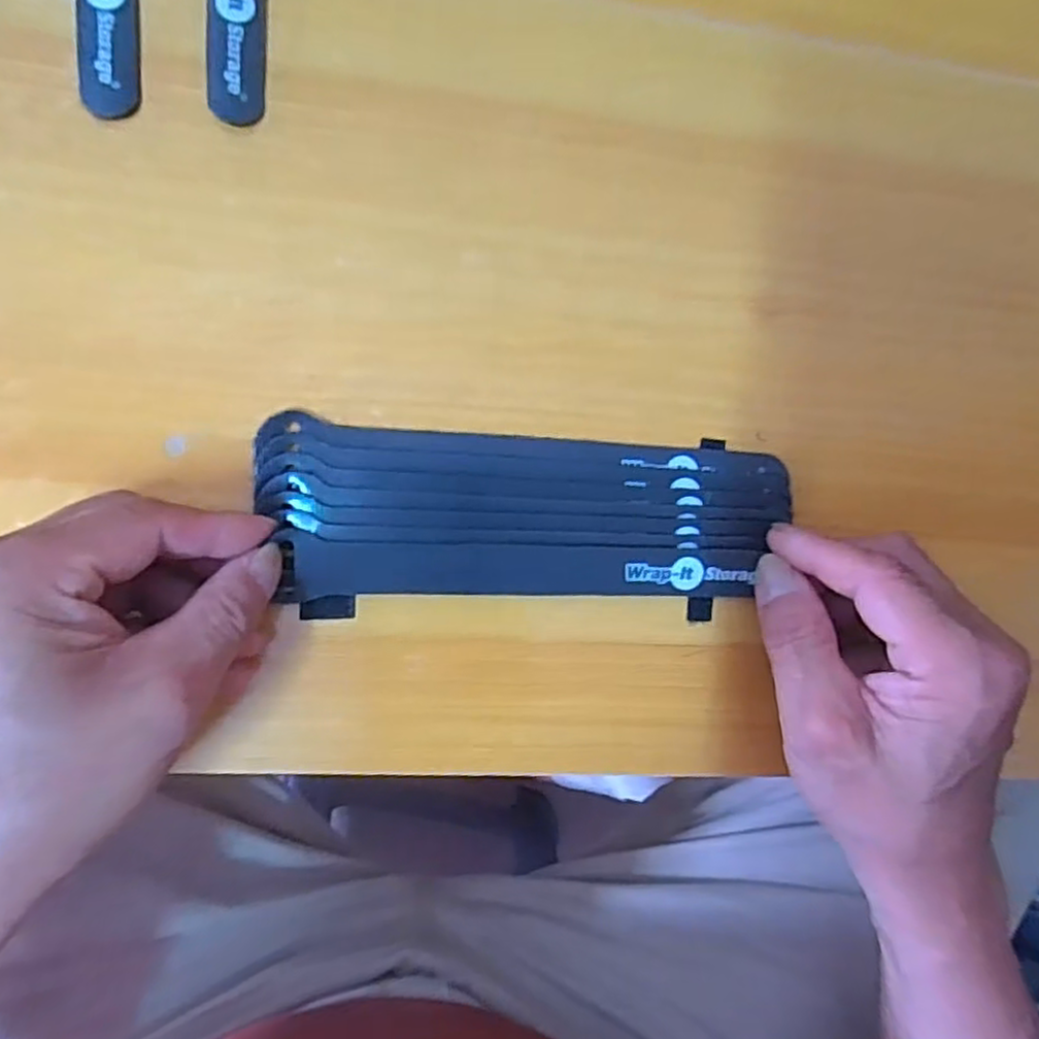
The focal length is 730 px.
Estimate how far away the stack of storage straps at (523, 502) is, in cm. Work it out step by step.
Opposite edges: (253, 509), (793, 516)
True span ≈ 20.2 cm
Span in pixels = √((793 - 253)² + (516 - 509)²) = 540 px
Distance = focal length × true span / span in pixels = 730 × 20.2 / 540 = 27.3 cm
